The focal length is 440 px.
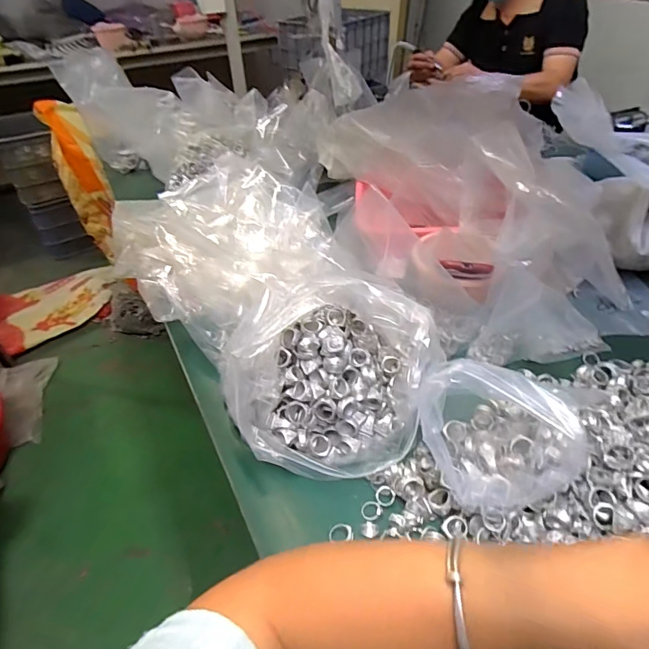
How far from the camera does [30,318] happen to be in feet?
5.50

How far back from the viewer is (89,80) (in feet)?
3.57

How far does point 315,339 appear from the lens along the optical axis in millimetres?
535

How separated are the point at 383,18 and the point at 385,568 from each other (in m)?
2.53

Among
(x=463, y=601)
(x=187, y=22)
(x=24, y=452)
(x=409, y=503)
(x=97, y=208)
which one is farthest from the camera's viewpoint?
(x=187, y=22)

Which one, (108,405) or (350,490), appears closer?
(350,490)

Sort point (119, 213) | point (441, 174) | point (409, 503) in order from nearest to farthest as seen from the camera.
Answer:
1. point (409, 503)
2. point (441, 174)
3. point (119, 213)

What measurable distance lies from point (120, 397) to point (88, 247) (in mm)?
911

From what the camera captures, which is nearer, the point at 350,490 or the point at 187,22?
the point at 350,490

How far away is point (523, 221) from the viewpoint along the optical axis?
591 millimetres

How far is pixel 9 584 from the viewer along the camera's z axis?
1.04 meters

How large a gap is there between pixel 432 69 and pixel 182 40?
137.0 centimetres

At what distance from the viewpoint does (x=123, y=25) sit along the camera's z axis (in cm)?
203.2

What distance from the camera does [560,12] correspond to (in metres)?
1.34

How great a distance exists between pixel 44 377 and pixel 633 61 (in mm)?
2944

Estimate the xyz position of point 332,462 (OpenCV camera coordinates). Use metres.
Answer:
(0.010, 0.162, 0.518)

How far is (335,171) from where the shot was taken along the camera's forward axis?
94.1cm

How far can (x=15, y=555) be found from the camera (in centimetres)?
107.9

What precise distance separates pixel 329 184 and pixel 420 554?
3.108 feet

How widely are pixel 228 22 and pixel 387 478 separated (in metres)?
1.24

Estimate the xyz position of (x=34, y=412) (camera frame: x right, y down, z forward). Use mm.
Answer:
(-911, 278, 1389)

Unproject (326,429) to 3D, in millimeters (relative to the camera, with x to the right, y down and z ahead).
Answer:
(2, 129, 544)

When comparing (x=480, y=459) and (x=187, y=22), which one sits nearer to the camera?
(x=480, y=459)
